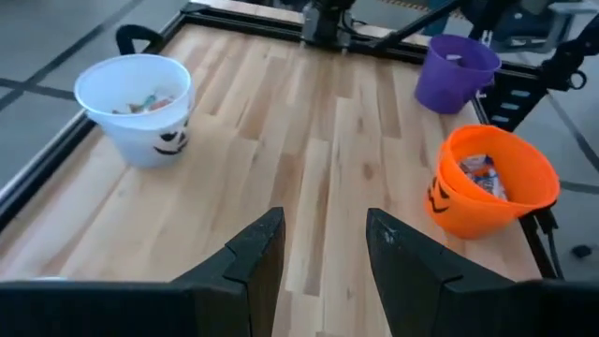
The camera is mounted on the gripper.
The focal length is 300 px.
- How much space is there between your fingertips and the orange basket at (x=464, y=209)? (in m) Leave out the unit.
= 0.359
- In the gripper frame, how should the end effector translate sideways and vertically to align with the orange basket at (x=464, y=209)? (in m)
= right by 0.206; down by 0.129
